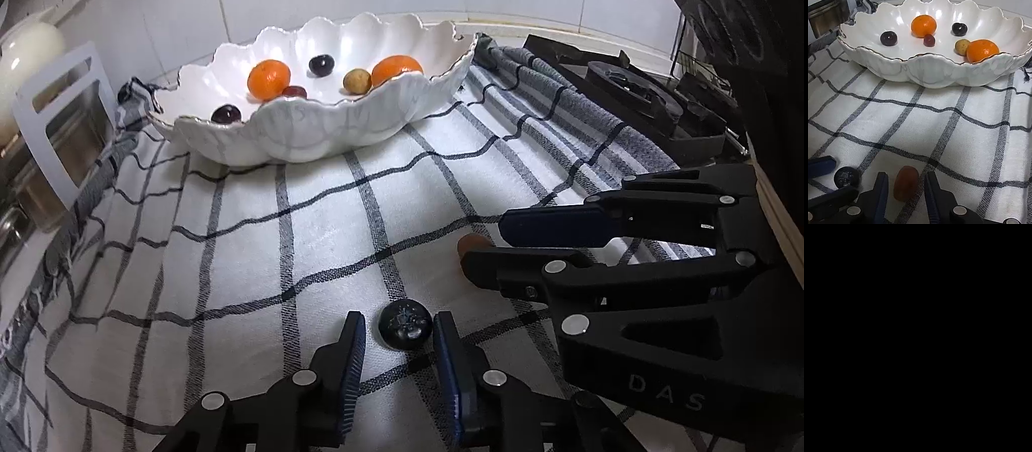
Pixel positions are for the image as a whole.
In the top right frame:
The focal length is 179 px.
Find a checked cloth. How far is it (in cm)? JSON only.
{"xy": [962, 132], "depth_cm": 16.3}
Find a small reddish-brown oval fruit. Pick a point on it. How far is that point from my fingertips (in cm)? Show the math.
Where the fingertips would meet: at (907, 177), depth ≈ 12.9 cm
Small reddish-brown oval fruit: at (906, 186), depth ≈ 12.8 cm
Forward = object depth - fingertip depth = 12.8 - 12.9 = -0.1 cm
Right of the fingertips ≈ -0.1 cm
Down from the fingertips ≈ 0.7 cm
Total distance = √(forward² + right² + down²) = √((-0.1)² + (-0.1)² + 0.7²) = 0.7 cm
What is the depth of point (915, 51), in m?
0.27
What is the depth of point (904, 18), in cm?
30.4
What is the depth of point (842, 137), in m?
0.18
